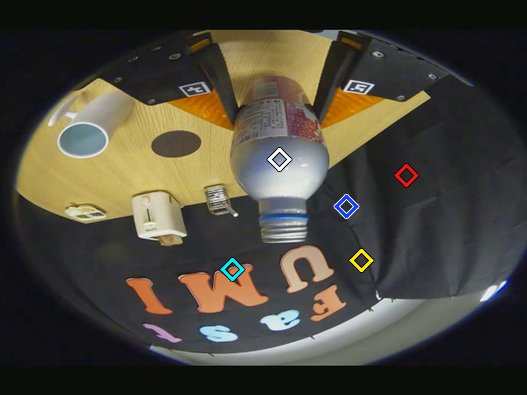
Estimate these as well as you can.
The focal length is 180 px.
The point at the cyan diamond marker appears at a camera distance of 33.6 inches.
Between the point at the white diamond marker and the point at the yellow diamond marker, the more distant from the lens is the point at the yellow diamond marker.
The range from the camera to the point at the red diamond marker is 30.7 inches.
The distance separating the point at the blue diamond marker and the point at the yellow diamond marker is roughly 18.7 inches.
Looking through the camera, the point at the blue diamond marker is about 42.7 inches away.
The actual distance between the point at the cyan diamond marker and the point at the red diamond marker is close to 44.3 inches.
